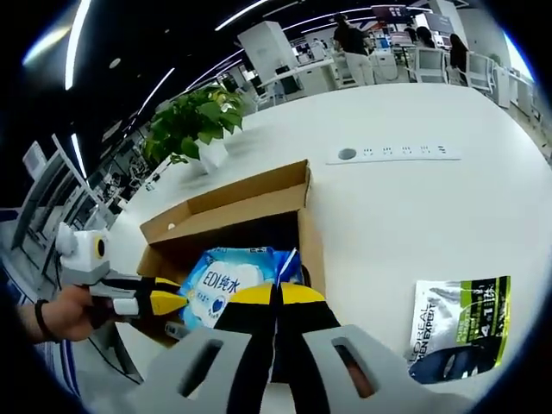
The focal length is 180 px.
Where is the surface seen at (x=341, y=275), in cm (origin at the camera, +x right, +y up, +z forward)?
(7.7, -8.7, 19.8)

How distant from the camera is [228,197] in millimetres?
366

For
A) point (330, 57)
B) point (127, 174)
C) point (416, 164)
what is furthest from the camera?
point (127, 174)

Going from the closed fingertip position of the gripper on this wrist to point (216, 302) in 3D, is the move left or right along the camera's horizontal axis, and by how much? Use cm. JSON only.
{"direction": "left", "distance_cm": 6.5}

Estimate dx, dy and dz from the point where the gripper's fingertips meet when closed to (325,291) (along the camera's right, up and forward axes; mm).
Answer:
(47, -49, 65)

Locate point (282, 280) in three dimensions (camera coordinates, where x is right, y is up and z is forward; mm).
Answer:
(4, -55, 122)

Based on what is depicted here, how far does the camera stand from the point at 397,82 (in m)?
1.726

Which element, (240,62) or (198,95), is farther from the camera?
(240,62)

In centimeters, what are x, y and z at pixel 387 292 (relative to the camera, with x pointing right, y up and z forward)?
(12.2, -9.9, 15.6)

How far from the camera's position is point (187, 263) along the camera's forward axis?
0.974ft

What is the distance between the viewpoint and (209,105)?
1.425ft

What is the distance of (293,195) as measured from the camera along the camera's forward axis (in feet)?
0.806

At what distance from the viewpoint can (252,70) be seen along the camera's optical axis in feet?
14.670

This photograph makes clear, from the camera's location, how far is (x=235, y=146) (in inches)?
27.00

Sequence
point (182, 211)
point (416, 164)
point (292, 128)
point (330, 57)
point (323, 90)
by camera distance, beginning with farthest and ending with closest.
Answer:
point (330, 57)
point (323, 90)
point (292, 128)
point (182, 211)
point (416, 164)

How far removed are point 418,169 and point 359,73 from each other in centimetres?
240.5

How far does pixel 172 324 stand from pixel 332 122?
23.92 inches

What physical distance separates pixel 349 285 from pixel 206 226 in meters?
0.202

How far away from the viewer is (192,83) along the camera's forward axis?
14.853ft

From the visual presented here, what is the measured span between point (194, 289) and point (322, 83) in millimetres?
3087

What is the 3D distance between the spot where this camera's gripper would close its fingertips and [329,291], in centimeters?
9.4

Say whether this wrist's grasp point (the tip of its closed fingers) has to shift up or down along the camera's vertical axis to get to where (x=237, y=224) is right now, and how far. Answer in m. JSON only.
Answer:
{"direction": "up", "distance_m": 0.031}

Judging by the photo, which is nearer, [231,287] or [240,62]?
[231,287]

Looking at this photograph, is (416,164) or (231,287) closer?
(231,287)

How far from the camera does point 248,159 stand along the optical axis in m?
0.535

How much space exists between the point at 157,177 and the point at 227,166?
788mm

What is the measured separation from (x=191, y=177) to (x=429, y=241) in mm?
753
